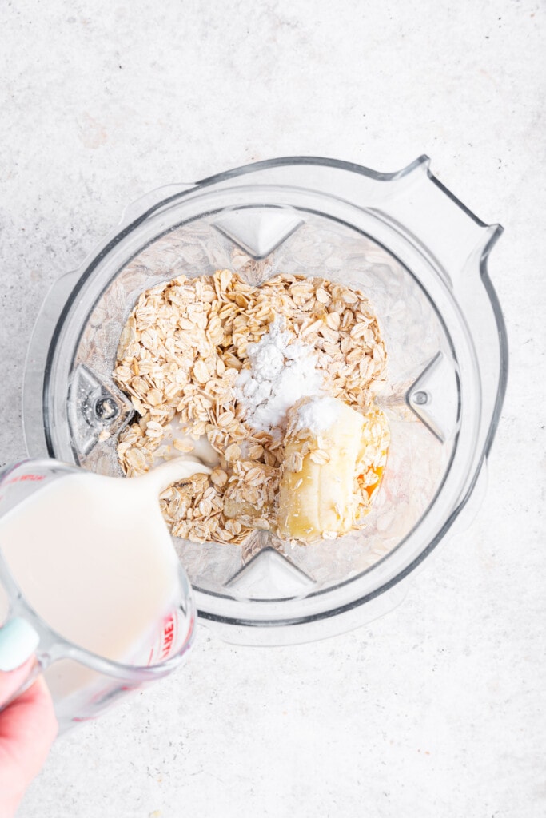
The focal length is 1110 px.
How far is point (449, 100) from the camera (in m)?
0.46
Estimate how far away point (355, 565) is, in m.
0.41
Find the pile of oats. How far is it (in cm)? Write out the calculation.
Pixel: (202, 380)
Edges: (161, 498), (312, 279)
Size in pixels = sqrt((312 - 161)^2 + (498 - 279)^2) = 266 px
Actual size: about 10.0 cm
Depth = focal length * actual size / size in pixels = 1110 * 10.0 / 266 = 41.7 cm
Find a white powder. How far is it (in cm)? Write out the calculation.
Pixel: (276, 378)
Edges: (257, 430), (292, 333)
Size in pixels = sqrt((292 - 257)^2 + (430 - 333)^2) = 103 px
Actual size: about 3.9 cm
Depth = focal length * actual size / size in pixels = 1110 * 3.9 / 103 = 42.0 cm
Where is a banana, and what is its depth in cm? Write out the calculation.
Pixel: (328, 468)
Edges: (307, 542), (348, 406)
Size in pixels = sqrt((348 - 307)^2 + (542 - 406)^2) = 142 px
Actual size: about 5.1 cm
Depth = focal length * actual size / size in pixels = 1110 * 5.1 / 142 = 39.9 cm
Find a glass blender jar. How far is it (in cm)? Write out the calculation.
Pixel: (416, 392)
Edges: (197, 182), (416, 569)
Size in pixels = sqrt((416 - 197)^2 + (569 - 182)^2) = 445 px
Actual size: about 16.2 cm
Depth = focal length * actual size / size in pixels = 1110 * 16.2 / 445 = 40.4 cm
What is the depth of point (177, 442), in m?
0.42
